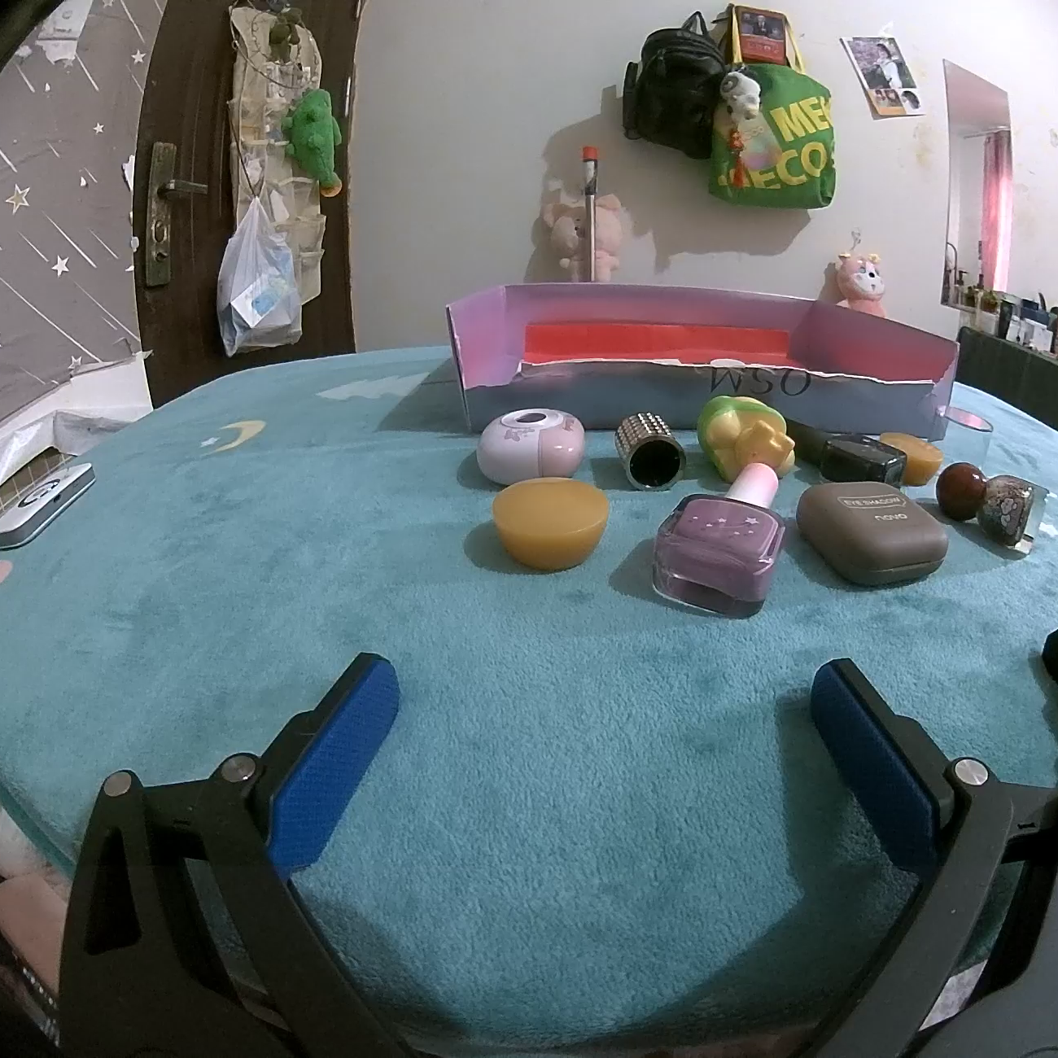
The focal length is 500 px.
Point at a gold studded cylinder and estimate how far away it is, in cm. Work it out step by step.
Position in the image: (653, 461)
Edges: (631, 415), (667, 488)
Apparent span = √((667 - 631)² + (488 - 415)²) = 81 px
True span ≈ 3.5 cm
Distance = focal length × true span / apparent span = 500 × 3.5 / 81 = 21.6 cm
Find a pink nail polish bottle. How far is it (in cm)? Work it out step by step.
Position in the image: (717, 548)
Edges: (667, 518), (779, 549)
Apparent span = √((779 - 667)² + (549 - 518)²) = 116 px
True span ≈ 3.4 cm
Distance = focal length × true span / apparent span = 500 × 3.4 / 116 = 14.7 cm
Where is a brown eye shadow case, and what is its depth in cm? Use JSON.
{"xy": [866, 526], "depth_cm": 14.6}
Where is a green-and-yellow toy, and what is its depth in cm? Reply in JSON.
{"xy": [739, 431], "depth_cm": 20.0}
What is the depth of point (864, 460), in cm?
19.6
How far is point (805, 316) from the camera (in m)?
0.447
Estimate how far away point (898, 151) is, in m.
0.961
